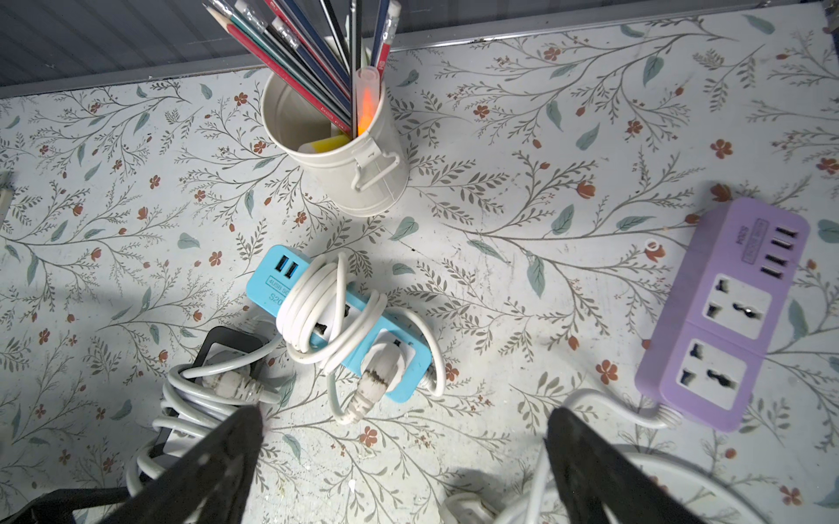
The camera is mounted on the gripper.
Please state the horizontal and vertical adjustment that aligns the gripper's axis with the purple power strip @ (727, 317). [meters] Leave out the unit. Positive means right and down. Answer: [0.229, 0.042]
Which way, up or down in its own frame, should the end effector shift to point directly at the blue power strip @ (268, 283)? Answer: down
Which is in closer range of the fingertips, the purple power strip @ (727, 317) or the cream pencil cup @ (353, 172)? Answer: cream pencil cup
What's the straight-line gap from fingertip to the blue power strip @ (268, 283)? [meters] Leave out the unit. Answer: 0.184
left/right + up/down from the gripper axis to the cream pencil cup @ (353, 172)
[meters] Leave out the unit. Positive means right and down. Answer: [-0.041, -0.043]
